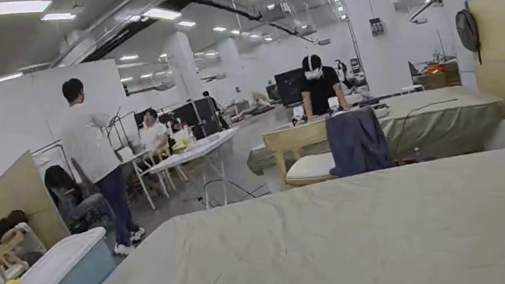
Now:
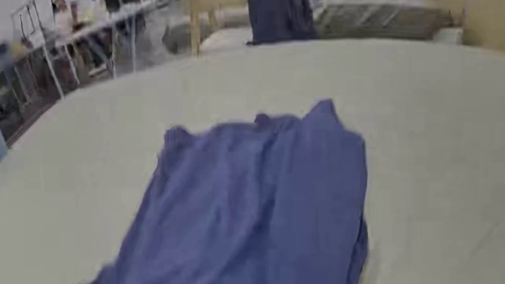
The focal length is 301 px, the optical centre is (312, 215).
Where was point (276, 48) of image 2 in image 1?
[360, 178]
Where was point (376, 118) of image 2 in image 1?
[459, 251]
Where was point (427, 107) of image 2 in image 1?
[502, 231]
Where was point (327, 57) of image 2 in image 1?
[406, 186]
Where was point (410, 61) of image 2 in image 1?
[481, 178]
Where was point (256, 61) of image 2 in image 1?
[345, 196]
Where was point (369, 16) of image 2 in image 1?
[435, 122]
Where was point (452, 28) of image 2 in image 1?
out of view
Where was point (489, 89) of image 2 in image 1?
out of view
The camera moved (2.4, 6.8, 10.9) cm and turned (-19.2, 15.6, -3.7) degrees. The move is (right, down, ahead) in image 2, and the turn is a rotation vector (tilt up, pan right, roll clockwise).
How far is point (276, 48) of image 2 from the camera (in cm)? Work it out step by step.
In image 1: (360, 178)
Lens distortion: too large to triangulate
Depth ≈ 93.2 cm
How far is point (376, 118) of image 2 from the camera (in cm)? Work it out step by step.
In image 1: (459, 251)
Lens distortion: too large to triangulate
Depth ≈ 56.2 cm
